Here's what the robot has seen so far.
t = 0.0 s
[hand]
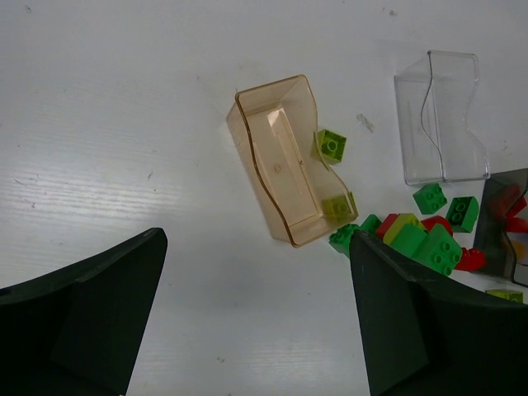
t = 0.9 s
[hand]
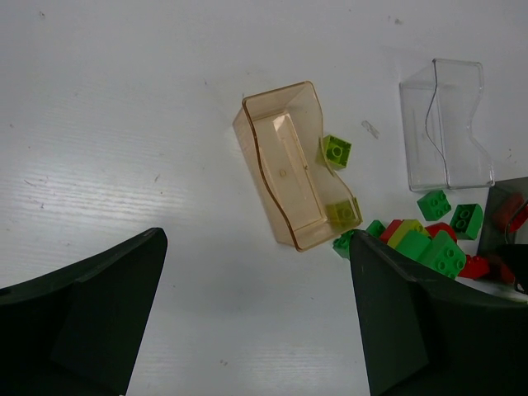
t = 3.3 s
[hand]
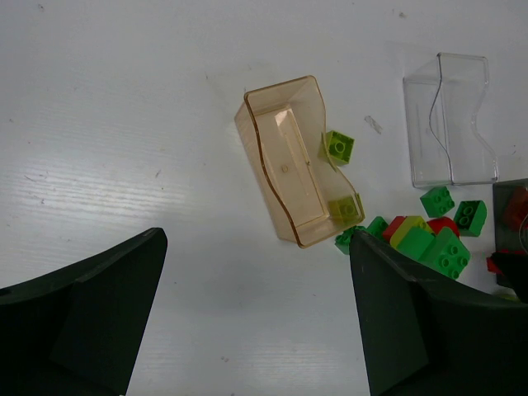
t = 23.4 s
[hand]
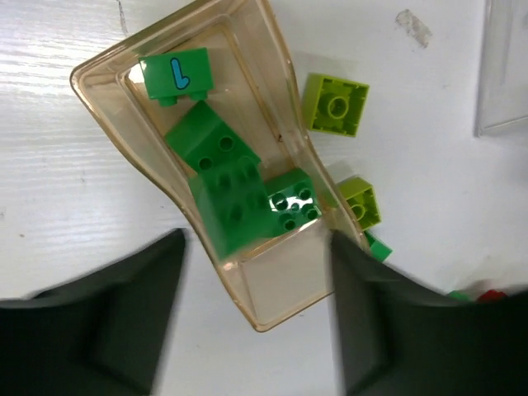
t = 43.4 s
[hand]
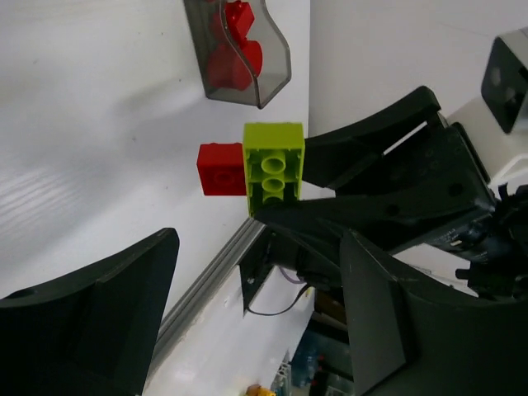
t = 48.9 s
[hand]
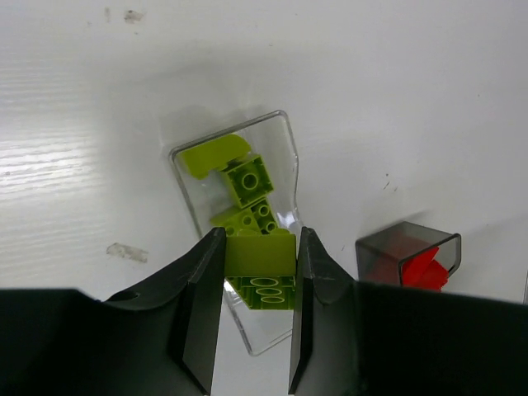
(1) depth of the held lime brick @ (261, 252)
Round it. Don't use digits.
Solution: fourteen centimetres
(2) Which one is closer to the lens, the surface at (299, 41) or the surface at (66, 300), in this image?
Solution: the surface at (66, 300)
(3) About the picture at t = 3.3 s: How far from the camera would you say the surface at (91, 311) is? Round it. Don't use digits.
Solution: nine centimetres
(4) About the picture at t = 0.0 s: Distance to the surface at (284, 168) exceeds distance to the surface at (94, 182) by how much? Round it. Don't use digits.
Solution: six centimetres
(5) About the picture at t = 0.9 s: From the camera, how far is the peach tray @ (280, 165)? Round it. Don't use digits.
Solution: thirty-eight centimetres
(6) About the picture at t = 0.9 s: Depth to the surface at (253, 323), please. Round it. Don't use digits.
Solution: thirty-six centimetres
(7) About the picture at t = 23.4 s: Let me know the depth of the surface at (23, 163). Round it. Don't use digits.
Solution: eighteen centimetres
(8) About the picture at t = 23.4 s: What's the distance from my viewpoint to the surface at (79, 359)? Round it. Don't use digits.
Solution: seven centimetres
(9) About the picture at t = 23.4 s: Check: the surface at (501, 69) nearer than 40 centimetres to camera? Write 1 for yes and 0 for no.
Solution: 1
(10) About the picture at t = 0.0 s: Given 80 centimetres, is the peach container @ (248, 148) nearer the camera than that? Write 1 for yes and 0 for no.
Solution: 1
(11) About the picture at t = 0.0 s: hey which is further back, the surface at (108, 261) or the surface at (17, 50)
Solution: the surface at (17, 50)
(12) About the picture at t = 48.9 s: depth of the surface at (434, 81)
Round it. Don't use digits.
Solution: thirty-four centimetres
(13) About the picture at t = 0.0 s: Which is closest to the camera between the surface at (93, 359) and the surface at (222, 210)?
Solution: the surface at (93, 359)
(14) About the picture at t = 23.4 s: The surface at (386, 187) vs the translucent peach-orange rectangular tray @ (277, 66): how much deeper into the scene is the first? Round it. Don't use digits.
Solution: five centimetres
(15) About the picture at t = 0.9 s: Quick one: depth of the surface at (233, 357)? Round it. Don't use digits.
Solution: thirty-five centimetres
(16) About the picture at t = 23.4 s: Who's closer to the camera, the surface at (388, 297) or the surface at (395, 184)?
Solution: the surface at (388, 297)
